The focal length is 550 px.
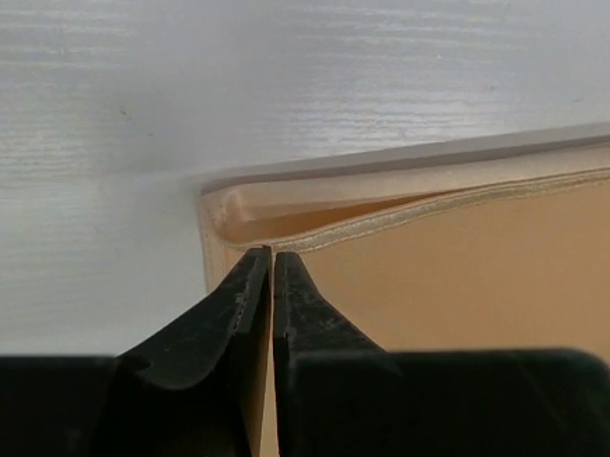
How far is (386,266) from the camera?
0.692 feet

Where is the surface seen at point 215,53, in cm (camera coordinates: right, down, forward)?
(-2.7, -5.2, 16.0)

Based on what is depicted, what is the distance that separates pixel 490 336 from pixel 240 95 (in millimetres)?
153

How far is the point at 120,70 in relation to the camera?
15.7 cm

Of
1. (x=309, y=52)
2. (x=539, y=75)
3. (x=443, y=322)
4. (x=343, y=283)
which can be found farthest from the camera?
(x=443, y=322)

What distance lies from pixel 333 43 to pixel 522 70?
68mm

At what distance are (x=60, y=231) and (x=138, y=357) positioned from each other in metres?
0.118

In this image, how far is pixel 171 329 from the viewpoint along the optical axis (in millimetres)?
91

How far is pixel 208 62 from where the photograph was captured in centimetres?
16.1

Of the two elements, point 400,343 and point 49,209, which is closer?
point 49,209

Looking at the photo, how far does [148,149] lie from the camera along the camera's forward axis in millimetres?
171

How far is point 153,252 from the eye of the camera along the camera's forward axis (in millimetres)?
190

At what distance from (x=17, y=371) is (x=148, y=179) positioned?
14.8 cm

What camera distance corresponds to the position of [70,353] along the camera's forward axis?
0.671 ft

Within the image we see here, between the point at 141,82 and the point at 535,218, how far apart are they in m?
0.154

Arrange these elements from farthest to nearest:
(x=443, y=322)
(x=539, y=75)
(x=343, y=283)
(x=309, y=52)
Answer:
(x=443, y=322), (x=343, y=283), (x=539, y=75), (x=309, y=52)

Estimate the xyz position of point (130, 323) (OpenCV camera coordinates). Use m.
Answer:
(-0.065, 0.035, 0.203)

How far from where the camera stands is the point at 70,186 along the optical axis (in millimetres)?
172

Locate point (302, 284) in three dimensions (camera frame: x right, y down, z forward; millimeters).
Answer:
(-1, 11, 113)

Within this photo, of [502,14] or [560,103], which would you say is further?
[560,103]

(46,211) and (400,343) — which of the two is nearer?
(46,211)

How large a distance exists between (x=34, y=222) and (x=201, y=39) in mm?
81

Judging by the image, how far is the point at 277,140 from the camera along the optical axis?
0.179 metres
